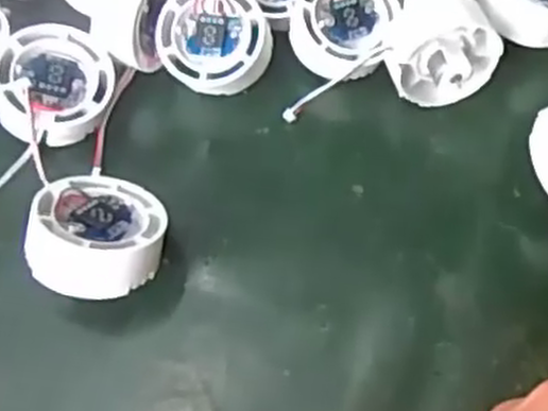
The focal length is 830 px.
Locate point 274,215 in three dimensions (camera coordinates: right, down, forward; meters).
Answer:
(0.001, 0.004, 0.387)

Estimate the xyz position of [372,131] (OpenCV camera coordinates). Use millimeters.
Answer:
(49, -37, 414)

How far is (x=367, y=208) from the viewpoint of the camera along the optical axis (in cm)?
38.7

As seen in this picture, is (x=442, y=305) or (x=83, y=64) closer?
(x=442, y=305)

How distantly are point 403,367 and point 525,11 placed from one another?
0.621 ft

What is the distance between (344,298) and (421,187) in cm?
6.8

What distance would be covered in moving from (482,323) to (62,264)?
0.172 metres

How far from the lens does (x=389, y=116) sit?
418mm

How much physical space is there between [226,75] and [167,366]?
0.474ft

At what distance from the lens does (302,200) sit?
1.284ft

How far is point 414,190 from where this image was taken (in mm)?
389

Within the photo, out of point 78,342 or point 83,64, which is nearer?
point 78,342

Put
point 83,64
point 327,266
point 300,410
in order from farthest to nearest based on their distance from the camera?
point 83,64 > point 327,266 > point 300,410

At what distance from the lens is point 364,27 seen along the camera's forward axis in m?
0.415

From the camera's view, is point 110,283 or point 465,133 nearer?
point 110,283

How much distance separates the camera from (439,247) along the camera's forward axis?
370mm

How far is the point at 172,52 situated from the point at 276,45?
0.176ft

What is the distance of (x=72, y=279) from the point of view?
34.4 centimetres

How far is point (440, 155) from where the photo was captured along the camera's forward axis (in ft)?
1.310

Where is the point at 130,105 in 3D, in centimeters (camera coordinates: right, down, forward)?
(-7.8, -5.5, 46.1)

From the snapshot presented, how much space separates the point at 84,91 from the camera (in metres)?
0.414

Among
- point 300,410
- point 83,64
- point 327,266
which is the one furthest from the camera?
point 83,64

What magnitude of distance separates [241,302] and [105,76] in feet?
0.444
